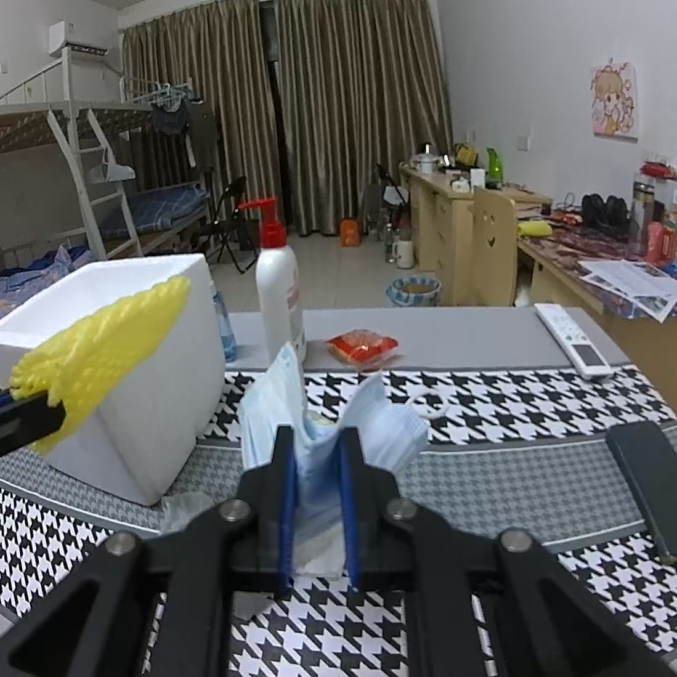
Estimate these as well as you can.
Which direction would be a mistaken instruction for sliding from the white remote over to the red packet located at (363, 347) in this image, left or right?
Right
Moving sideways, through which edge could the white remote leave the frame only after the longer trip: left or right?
Left
